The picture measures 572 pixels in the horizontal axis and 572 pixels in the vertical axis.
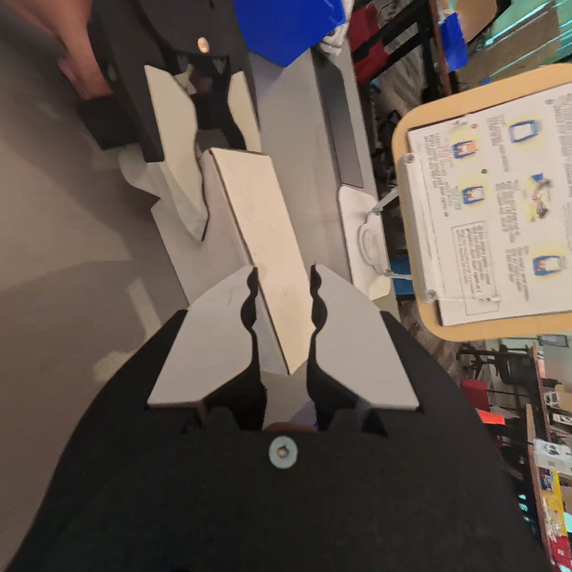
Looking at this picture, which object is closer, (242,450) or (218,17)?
(242,450)

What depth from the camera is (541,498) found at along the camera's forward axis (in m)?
1.760

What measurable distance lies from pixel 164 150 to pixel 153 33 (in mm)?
49

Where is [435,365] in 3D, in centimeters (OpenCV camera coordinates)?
(4.5, 2.4, 7.2)

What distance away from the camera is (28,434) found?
14.9 centimetres

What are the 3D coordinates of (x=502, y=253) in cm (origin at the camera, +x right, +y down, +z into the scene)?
(29.5, -4.4, 32.6)

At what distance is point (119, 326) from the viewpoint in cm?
18.8

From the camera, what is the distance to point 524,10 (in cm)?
375.9

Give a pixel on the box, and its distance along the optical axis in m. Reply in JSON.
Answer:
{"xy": [263, 222], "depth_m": 0.162}

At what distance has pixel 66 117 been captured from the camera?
0.590 feet

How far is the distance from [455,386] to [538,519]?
2.992m

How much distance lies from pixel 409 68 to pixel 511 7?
2018mm

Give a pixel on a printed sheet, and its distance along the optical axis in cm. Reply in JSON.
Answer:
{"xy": [495, 201], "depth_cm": 32.3}

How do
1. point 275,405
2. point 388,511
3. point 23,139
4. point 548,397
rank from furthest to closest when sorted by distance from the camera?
point 548,397, point 275,405, point 23,139, point 388,511

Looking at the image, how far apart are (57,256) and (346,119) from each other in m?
0.552

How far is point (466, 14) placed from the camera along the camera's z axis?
1.783 metres

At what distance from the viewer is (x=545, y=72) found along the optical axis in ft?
1.002

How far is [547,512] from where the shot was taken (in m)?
1.900

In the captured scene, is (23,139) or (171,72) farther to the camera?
(23,139)
